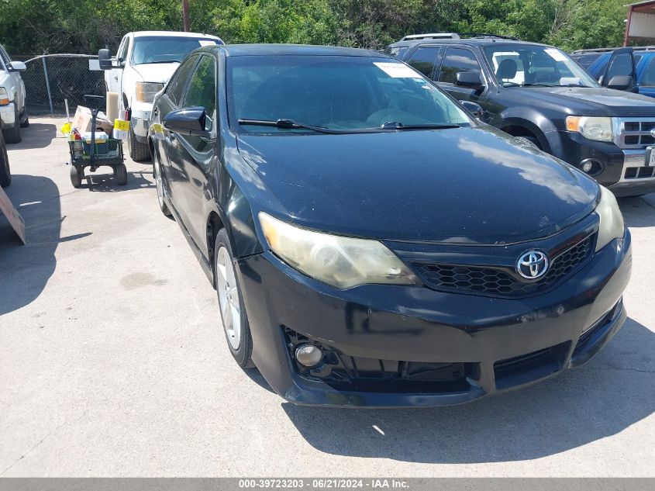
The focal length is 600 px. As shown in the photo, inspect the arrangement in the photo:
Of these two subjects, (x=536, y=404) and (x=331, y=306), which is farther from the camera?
(x=536, y=404)

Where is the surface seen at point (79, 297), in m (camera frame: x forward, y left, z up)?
(4.22, 1.75, -0.37)

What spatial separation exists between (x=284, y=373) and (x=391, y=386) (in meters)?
0.45

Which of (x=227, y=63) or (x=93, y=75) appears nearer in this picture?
(x=227, y=63)

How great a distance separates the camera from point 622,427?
2754 millimetres

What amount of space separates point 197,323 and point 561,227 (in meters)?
2.30

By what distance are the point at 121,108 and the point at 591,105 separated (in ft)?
22.8

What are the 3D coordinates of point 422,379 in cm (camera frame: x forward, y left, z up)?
(250, -40, -56)

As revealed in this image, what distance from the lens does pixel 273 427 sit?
2793 millimetres

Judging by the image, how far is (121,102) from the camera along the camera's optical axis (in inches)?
379

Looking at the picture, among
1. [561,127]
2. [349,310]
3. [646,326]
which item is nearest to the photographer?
[349,310]

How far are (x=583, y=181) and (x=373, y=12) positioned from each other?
19.3 m

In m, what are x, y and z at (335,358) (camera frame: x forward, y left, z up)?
(2.47, -0.03, -0.47)

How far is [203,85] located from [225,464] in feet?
8.93

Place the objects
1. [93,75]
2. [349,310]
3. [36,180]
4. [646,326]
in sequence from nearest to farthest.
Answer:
[349,310]
[646,326]
[36,180]
[93,75]

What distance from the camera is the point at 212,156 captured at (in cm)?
344

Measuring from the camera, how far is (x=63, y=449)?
2.64 m

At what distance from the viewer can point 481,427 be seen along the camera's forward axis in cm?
276

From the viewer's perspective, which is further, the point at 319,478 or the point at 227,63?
the point at 227,63

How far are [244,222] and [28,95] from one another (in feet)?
51.6

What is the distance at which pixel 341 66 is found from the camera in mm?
4215

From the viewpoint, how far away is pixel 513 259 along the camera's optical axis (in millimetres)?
2453

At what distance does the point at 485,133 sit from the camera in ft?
12.5
